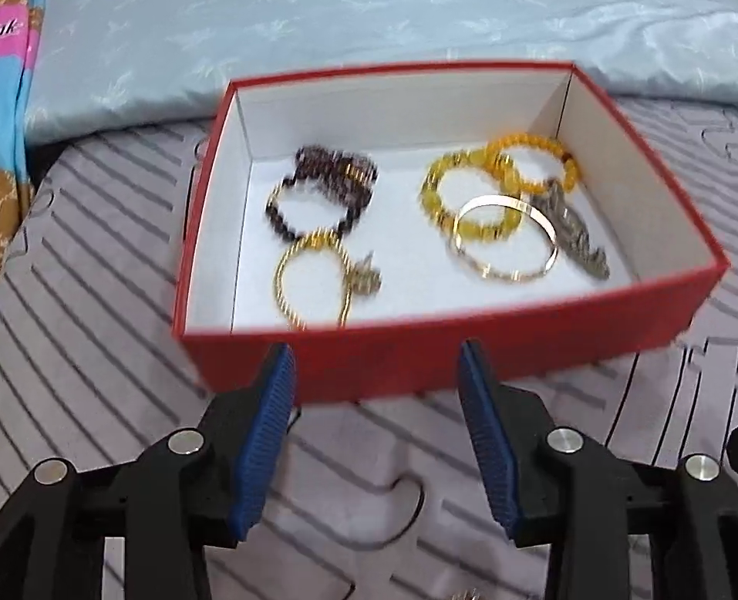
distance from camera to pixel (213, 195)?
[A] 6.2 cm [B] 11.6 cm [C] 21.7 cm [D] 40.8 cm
C
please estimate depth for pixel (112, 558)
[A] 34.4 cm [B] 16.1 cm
B
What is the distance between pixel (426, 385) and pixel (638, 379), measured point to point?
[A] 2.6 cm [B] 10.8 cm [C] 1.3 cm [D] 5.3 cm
B
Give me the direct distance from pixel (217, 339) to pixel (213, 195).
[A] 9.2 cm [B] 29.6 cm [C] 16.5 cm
A
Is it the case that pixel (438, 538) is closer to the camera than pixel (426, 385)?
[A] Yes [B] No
A
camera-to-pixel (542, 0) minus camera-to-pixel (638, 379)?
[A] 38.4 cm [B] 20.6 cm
B
